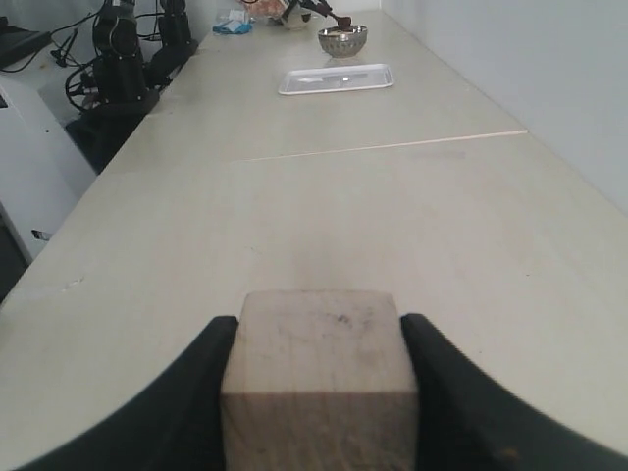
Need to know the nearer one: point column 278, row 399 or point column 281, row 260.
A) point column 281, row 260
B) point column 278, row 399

B

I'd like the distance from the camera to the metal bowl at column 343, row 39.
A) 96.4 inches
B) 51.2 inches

B

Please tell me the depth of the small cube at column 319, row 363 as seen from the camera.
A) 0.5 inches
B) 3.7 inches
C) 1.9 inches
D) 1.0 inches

B

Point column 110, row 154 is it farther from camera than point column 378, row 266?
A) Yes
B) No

A

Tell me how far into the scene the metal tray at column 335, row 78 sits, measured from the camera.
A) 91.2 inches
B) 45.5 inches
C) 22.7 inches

B

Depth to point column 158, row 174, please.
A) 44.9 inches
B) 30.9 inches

B

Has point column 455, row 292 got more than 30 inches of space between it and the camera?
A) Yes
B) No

B

